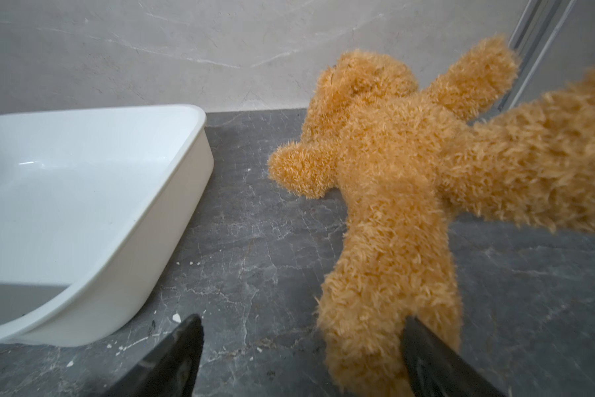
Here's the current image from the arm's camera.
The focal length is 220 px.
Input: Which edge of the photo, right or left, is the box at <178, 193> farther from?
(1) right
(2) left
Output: (1)
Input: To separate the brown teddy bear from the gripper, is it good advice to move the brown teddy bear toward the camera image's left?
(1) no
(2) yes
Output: (1)
